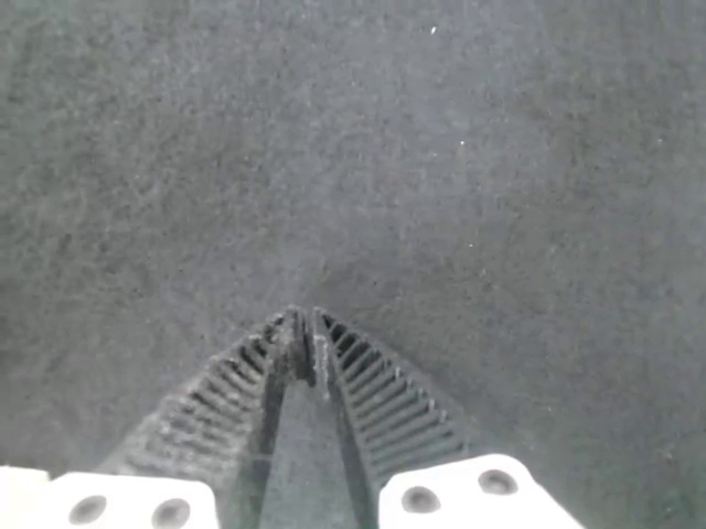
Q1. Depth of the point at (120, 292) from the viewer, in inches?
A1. 5.2 inches

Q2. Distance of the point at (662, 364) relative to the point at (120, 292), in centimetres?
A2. 14.8 centimetres

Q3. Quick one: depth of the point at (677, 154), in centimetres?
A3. 13.7 centimetres

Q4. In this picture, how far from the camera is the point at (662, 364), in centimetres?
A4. 13.9 centimetres

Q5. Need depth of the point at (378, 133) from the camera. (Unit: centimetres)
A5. 13.3 centimetres

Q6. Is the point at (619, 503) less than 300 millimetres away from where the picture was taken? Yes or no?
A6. yes

